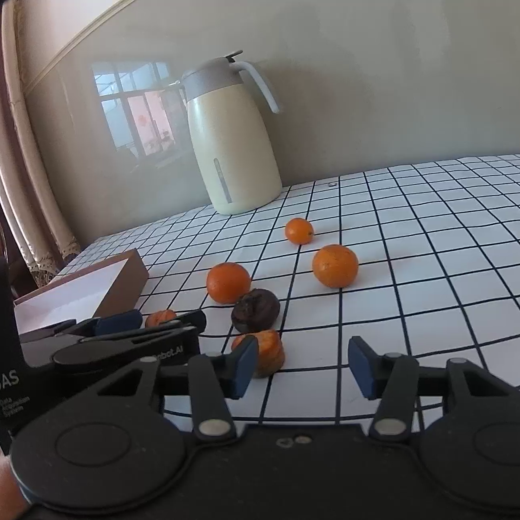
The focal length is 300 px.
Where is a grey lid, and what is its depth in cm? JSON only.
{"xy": [214, 75], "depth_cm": 37.9}
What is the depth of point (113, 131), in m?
0.54
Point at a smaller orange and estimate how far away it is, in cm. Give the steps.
Position in the image: (298, 230)
Edge pixels: (286, 225), (312, 238)
Span in the image = sqrt((312 - 286)^2 + (238 - 225)^2) = 29 px
Physical span: about 3.4 cm
Distance = focal length * physical span / span in the image = 300 * 3.4 / 29 = 35.2 cm
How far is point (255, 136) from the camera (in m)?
0.45
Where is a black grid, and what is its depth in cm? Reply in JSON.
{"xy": [501, 262], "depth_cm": 22.7}
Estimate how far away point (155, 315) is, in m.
0.24
